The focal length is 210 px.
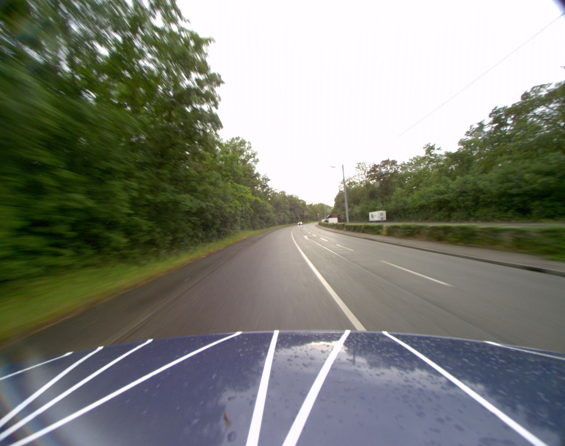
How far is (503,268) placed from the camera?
659cm

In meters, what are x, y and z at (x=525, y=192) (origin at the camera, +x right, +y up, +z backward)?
(24.06, 2.98, -21.67)

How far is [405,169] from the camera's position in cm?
7129

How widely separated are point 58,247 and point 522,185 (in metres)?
34.8

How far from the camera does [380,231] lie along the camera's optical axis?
1811 cm

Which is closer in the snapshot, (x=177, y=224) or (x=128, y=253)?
(x=128, y=253)

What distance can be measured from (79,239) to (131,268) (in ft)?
6.38

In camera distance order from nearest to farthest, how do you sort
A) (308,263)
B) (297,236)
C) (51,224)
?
(51,224) < (308,263) < (297,236)

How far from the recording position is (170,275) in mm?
6649

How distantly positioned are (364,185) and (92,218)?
264 ft

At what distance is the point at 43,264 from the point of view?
17.4 feet

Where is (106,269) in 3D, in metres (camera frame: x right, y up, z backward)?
(-6.35, -1.67, -7.39)

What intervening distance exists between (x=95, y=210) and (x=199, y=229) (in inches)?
373

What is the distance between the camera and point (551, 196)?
66.7 feet

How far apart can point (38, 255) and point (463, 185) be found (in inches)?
1511

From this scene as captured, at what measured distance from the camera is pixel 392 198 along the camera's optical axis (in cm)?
5859

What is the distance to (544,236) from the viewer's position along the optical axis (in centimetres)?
689

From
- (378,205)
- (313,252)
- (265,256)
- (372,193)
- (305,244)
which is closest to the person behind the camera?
(265,256)

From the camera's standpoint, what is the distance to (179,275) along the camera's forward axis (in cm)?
680

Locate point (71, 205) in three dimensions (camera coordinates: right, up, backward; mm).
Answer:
(-6209, 501, -6019)

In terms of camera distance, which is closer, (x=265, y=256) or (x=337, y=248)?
(x=265, y=256)

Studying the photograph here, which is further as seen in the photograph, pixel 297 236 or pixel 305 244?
pixel 297 236

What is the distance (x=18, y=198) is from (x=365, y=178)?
7201 centimetres
